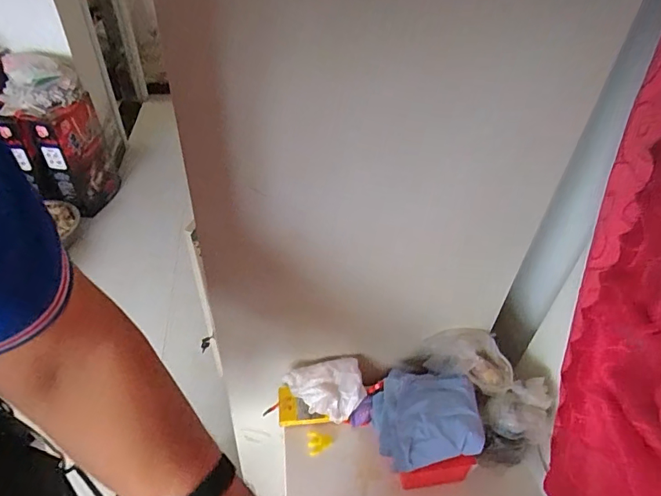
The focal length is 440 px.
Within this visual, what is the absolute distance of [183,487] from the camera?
1.129ft

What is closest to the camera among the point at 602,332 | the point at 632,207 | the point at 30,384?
the point at 30,384

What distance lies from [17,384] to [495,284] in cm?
53.2

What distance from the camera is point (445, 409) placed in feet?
1.92

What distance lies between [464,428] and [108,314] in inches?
17.54

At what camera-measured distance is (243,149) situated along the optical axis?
1.433ft

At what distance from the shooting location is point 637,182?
39.6cm

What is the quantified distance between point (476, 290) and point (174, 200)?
40.9cm

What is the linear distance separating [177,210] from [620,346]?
50.1 centimetres

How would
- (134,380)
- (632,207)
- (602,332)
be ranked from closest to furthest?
1. (134,380)
2. (632,207)
3. (602,332)

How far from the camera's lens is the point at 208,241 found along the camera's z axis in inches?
21.75

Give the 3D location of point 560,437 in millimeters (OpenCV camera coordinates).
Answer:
(277, 228, 527)

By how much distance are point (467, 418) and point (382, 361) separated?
0.15 m

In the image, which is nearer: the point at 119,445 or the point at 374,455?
the point at 119,445

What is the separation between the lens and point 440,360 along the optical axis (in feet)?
2.09

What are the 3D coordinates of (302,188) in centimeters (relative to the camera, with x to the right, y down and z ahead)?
(-3.1, -6.6, 48.1)

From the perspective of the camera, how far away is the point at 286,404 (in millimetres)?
661

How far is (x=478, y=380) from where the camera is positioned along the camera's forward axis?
2.054ft

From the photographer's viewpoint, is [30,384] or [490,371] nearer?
[30,384]

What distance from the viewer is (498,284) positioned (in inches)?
23.52

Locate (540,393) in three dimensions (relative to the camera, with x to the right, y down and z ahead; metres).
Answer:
(0.289, 0.199, 0.601)

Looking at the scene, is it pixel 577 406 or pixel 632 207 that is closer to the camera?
pixel 632 207

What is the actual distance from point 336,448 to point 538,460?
0.947 feet
